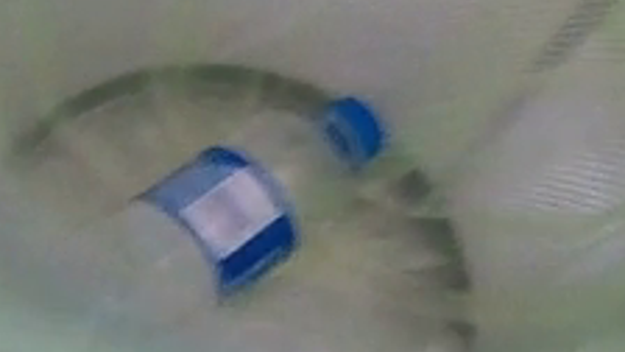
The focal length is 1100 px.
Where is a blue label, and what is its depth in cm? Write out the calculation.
Pixel: (238, 213)
Edges: (191, 165), (272, 265)
Span in the image = sqrt((272 - 191)**2 + (265 - 165)**2) = 129 px
Actual span ~ 5.1 cm
Depth = focal length * actual span / span in the image = 1100 * 5.1 / 129 = 43.5 cm
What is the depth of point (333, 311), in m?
0.474
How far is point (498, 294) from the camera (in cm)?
45.0
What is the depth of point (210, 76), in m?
0.500
